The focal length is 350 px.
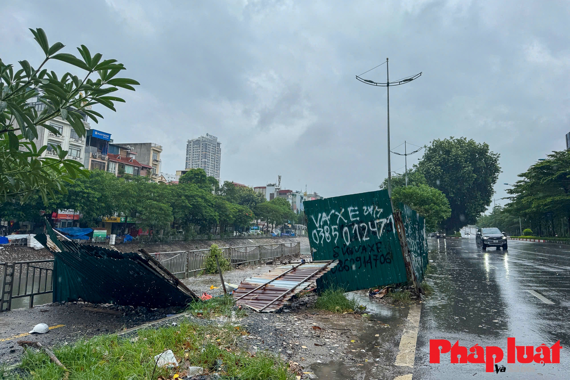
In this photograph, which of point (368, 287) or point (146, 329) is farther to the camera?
point (368, 287)

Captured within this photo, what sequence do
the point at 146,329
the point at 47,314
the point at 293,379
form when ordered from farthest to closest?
the point at 47,314
the point at 146,329
the point at 293,379

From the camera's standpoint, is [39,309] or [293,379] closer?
[293,379]

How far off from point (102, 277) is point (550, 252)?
2791cm

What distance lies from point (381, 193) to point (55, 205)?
34.4m

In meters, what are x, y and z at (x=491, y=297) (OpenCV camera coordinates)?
(5.09, 2.65, 8.59)

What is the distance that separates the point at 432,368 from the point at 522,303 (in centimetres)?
500

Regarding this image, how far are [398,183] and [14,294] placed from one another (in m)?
50.0

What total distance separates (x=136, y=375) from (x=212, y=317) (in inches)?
102

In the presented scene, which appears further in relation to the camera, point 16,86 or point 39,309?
point 39,309

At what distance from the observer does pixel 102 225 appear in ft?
164

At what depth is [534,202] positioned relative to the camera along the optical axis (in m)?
41.2

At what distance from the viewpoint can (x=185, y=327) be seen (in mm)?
4832

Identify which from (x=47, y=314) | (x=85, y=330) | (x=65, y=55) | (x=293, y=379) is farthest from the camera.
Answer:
(x=47, y=314)

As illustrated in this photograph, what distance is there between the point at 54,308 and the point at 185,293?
132 inches

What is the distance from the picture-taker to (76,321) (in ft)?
21.6

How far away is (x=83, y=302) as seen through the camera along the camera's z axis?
8016 millimetres

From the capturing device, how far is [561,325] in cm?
598

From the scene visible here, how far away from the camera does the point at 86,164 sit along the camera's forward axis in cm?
5069

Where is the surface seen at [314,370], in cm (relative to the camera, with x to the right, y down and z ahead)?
(35, 214, 414)

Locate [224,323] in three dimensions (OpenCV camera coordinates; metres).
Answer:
(-0.96, 2.13, 5.57)

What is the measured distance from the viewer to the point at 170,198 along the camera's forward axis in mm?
46125

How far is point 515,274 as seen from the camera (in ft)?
41.3
